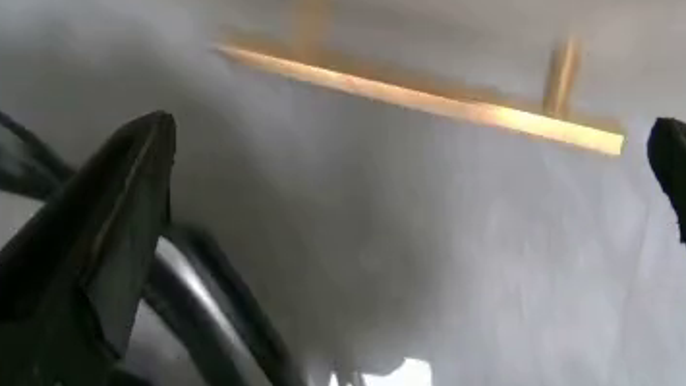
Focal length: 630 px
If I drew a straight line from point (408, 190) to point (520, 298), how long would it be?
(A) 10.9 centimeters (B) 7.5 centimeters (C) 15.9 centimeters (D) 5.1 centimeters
(C) 15.9 centimeters
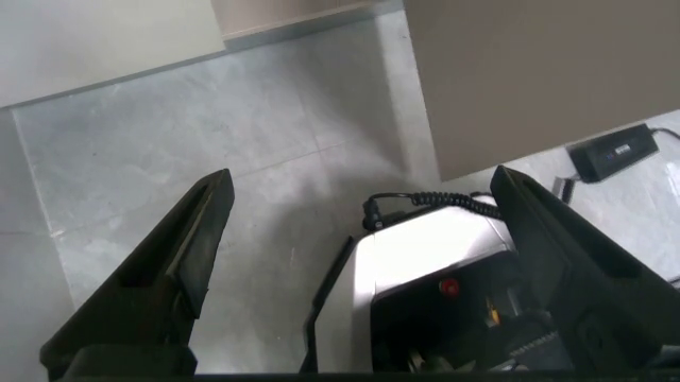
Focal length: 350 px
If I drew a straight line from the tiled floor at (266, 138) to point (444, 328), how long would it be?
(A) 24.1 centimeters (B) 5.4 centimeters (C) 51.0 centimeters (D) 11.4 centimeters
(C) 51.0 centimeters
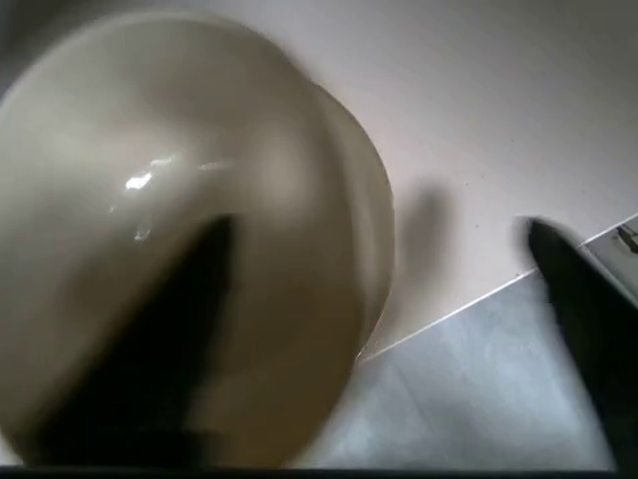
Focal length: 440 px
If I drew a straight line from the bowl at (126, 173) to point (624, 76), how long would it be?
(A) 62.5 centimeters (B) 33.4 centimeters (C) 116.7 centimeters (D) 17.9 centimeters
(D) 17.9 centimeters
